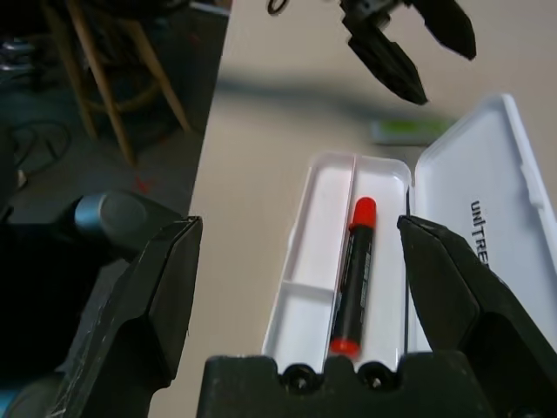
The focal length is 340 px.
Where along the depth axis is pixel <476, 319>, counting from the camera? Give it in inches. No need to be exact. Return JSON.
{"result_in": 3}

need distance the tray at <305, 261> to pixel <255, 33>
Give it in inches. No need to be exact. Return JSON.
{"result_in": 14}

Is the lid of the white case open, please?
Yes, the lid of the white case is open.

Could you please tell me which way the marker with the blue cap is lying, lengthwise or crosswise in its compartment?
Its cap is red, and it lies lengthwise.

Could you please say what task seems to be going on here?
The robot seems to be placing an item into the open case or picking one up from it.

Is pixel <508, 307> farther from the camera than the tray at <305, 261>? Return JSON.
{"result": false}

